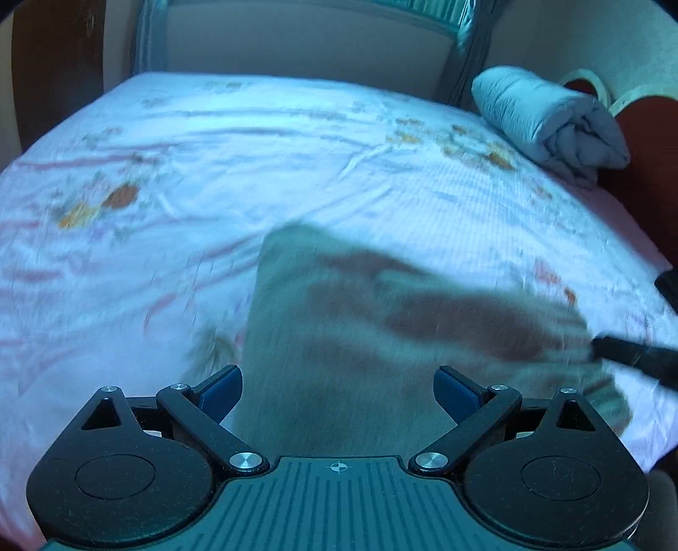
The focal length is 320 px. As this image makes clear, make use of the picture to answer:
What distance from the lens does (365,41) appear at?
1279mm

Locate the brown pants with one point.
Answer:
(381, 321)

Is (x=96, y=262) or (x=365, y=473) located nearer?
(x=365, y=473)

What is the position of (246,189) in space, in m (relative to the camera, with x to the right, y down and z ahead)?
(-0.122, -0.139, 0.394)

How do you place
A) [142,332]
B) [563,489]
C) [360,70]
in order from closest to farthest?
[563,489] < [142,332] < [360,70]

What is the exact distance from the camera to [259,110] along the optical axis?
633mm

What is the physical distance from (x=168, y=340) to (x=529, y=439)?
9.57 inches

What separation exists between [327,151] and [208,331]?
1.309 feet

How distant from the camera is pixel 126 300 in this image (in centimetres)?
24.3

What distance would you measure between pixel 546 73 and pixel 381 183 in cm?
166.7

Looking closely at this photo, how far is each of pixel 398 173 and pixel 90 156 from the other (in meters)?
0.57

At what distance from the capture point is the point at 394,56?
1355 mm

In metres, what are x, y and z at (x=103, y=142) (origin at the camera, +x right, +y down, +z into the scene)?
(-0.469, -0.303, 0.448)

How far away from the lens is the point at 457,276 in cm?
35.0

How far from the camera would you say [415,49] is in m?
1.33

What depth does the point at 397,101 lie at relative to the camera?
95.4 cm

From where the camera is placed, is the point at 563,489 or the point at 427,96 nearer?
the point at 563,489

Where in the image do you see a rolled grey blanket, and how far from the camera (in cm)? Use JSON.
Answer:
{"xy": [555, 123], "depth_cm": 70.7}

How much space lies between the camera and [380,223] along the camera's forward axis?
1.283ft

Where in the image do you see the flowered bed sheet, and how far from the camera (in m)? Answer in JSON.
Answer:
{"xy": [211, 178], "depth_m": 0.404}
